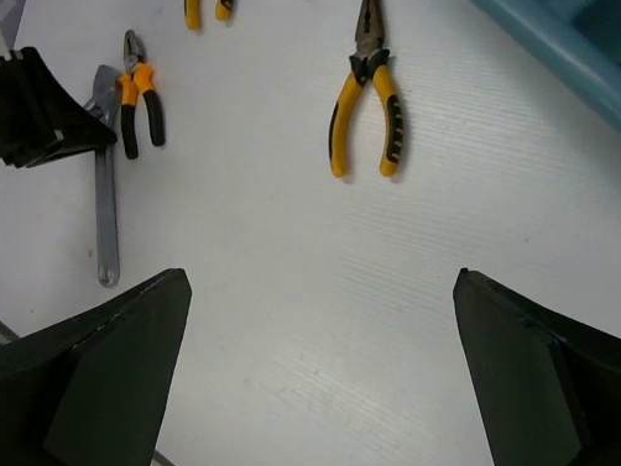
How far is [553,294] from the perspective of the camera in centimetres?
29.7

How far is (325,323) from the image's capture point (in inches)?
14.88

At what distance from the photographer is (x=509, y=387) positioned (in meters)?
0.106

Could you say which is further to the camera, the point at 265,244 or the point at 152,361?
the point at 265,244

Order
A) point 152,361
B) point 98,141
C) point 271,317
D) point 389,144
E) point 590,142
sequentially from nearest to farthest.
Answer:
point 152,361
point 590,142
point 389,144
point 271,317
point 98,141

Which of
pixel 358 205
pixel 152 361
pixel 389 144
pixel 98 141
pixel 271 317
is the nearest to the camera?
pixel 152 361

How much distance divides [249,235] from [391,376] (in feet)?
0.546

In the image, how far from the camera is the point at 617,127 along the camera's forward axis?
210 mm

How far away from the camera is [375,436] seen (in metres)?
0.351

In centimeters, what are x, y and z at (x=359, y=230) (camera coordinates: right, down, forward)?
(3.7, -0.2, 36.9)

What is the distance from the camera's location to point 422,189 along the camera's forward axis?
345 millimetres

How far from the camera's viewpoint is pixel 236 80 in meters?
0.444

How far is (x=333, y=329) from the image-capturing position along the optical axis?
374 mm

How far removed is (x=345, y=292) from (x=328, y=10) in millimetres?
233

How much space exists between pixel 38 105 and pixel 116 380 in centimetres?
41.5

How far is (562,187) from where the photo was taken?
29.8 centimetres

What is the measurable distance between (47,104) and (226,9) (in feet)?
0.612

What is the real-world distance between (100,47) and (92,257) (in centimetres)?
24.4

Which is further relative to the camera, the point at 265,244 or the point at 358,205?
the point at 265,244

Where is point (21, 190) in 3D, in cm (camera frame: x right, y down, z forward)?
(-36.8, -5.4, 62.1)

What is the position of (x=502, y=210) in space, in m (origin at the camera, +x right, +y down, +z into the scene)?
(0.126, -0.015, 0.316)

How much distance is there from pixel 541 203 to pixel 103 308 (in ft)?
0.904

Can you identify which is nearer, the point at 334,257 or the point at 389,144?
the point at 389,144
